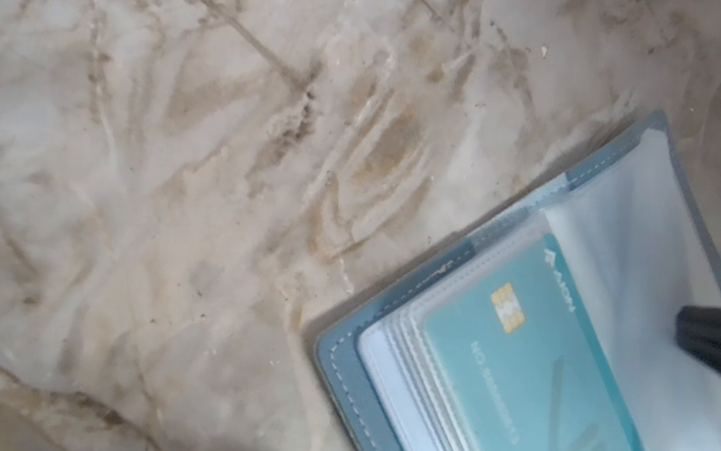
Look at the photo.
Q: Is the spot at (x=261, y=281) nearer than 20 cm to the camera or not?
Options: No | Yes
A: Yes
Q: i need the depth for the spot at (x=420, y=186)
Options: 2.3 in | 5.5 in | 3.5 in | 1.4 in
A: 5.5 in
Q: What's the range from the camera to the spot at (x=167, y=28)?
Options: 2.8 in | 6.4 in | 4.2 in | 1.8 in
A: 4.2 in
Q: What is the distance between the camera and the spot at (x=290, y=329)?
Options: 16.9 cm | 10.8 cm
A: 10.8 cm
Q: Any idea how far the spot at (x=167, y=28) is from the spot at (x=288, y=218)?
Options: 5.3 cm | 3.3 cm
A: 5.3 cm
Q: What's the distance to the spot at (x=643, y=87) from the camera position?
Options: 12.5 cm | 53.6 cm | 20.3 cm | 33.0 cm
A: 20.3 cm
